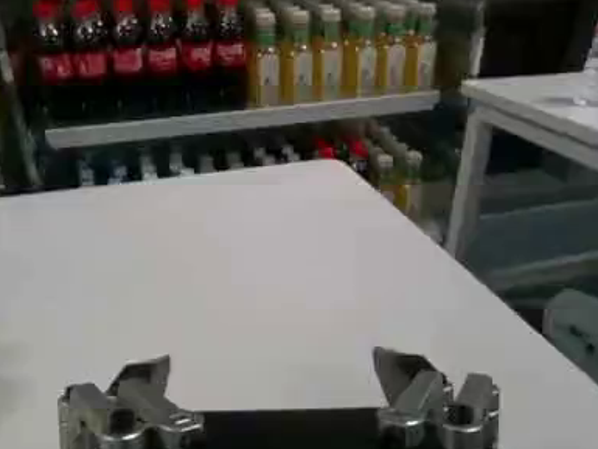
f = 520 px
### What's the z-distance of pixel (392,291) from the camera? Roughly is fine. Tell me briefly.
Maybe 42 cm.

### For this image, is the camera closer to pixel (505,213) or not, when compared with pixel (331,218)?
No

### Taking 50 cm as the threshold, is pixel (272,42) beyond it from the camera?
Yes

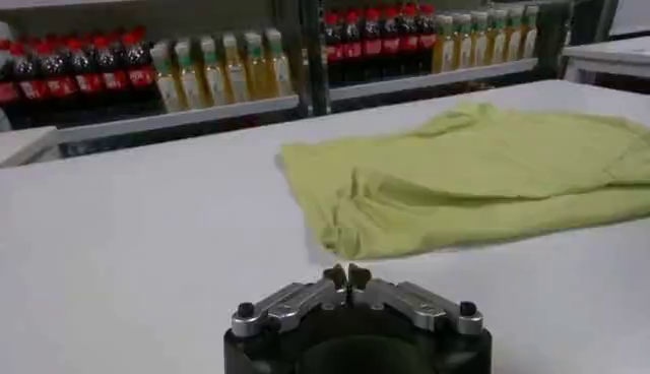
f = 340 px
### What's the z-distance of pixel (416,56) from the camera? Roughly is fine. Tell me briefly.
Maybe 122 cm.

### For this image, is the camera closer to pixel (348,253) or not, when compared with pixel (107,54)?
Yes

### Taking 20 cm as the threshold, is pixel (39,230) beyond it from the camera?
Yes

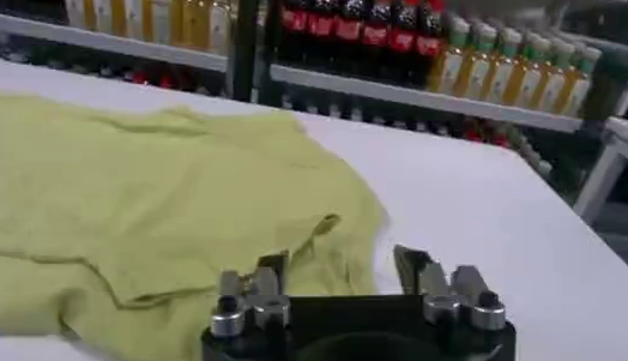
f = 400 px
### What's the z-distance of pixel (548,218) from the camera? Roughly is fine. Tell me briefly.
Maybe 43 cm.

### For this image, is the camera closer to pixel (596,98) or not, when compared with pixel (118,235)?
No

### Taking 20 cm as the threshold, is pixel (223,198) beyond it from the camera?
Yes

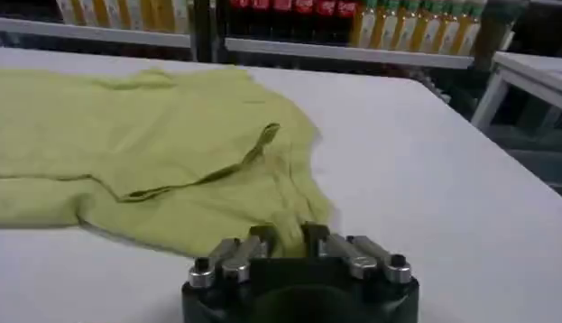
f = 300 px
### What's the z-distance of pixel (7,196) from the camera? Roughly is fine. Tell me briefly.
Maybe 23 cm.

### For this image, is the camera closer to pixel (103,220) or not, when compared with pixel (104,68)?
Yes

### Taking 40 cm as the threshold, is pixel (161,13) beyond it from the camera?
Yes

